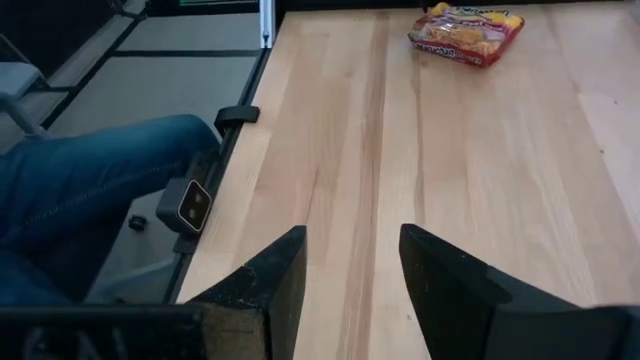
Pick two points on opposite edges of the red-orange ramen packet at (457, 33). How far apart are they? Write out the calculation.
True size ≈ 13.0 cm
Opposite edges: (413, 28), (510, 41)
Size in the image = √((510 - 413)² + (41 - 28)²) = 98 px
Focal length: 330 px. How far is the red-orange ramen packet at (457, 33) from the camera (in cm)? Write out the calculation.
Depth = focal length · true size / size in the image = 330 · 13.0 / 98 = 43.8 cm
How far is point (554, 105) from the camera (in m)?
0.386
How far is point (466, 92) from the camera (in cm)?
41.4
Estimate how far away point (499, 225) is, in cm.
31.0
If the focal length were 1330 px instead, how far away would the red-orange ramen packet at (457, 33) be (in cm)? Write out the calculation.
Depth = focal length · true size / size in the image = 1330 · 13.0 / 98 = 176.4 cm
